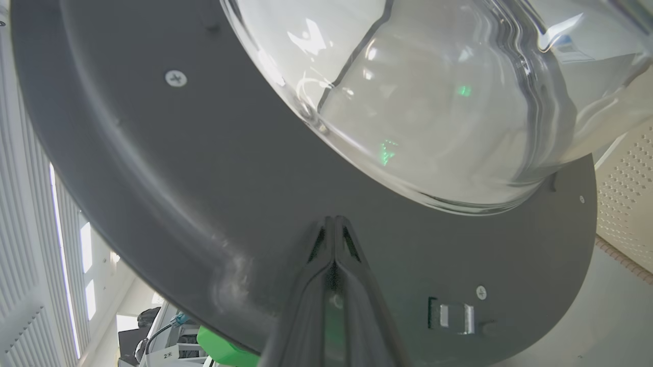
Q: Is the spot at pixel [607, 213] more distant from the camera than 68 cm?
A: No.
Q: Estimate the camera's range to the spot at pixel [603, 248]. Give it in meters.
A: 0.410
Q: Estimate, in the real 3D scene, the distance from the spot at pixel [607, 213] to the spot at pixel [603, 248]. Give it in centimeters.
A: 6.3
